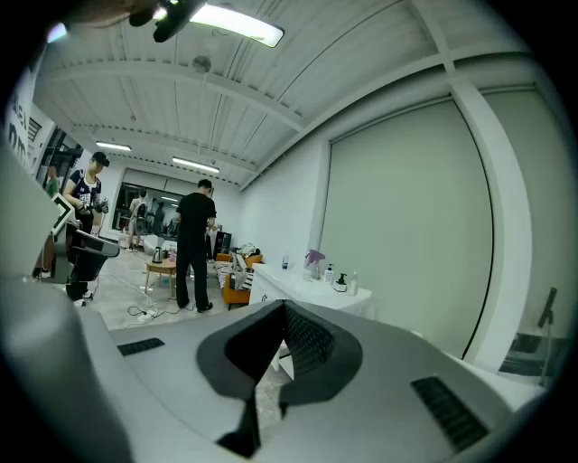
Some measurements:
Question: Estimate the distance between the camera and pixel (312, 224). I need it in m. Leave out the unit.
Answer: 1.55

Question: Roughly how far is pixel (236, 123) from pixel (312, 224) in the actual scene (m)? Leave out the unit.
Answer: 2.22

Question: what depth is pixel (214, 118) at
I need it in m. Leave out the unit.
Answer: 1.81

